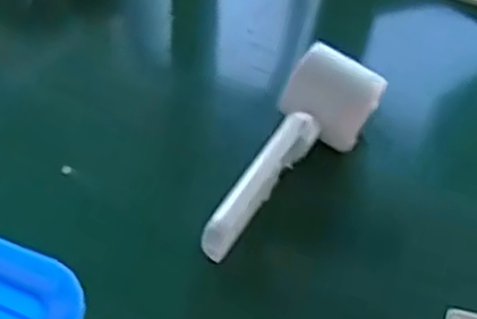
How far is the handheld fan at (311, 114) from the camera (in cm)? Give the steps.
Opposite edges: (338, 50), (214, 263)
Physical span ≈ 15.5 cm
Span in pixels = √((338 − 214)² + (263 − 50)²) = 246 px
Focal length ≈ 760 px
Distance from the camera = focal length × physical span / span in pixels = 760 × 15.5 / 246 = 47.9 cm
